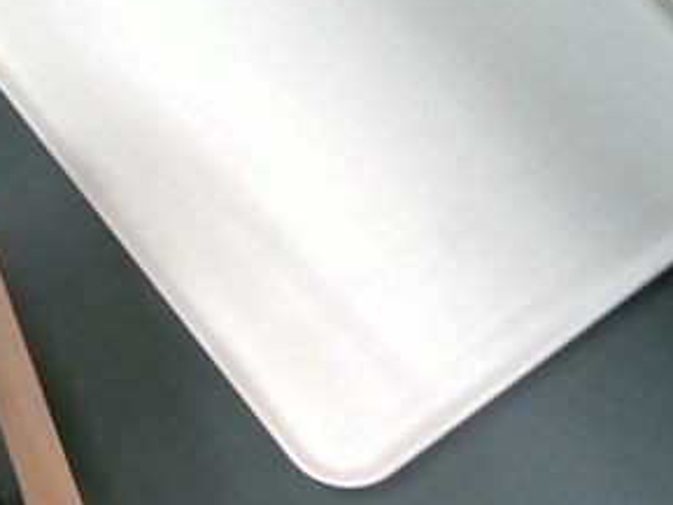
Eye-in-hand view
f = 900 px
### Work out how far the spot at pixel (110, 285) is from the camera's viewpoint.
Approximately 47.6 cm

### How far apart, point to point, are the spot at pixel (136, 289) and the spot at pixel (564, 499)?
Approximately 24.0 cm

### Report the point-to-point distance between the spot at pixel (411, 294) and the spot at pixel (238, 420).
Approximately 11.1 cm

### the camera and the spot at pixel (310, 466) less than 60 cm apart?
Yep

